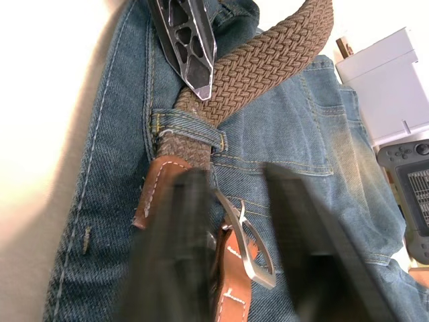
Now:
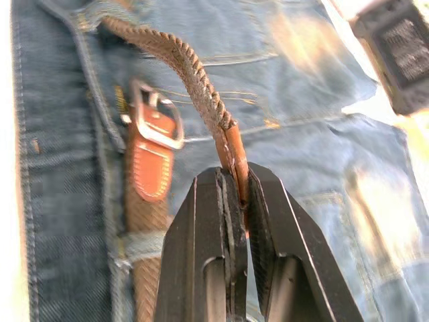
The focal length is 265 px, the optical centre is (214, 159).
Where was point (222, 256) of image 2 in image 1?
on the gripper
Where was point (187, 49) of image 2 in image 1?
moved
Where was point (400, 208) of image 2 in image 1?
out of view
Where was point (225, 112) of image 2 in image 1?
moved
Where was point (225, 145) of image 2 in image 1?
moved
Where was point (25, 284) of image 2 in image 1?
out of view
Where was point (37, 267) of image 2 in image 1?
out of view
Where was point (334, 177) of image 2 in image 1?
out of view
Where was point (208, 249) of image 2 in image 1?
on the gripper
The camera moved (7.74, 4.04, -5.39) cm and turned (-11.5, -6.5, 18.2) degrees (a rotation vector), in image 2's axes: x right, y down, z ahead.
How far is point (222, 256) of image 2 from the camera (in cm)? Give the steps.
In image 1: it moves with the camera, so can't triangulate
Estimated depth ≈ 5.7 cm
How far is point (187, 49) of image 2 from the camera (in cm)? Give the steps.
In image 1: it moved, so can't triangulate
Estimated depth ≈ 10.8 cm
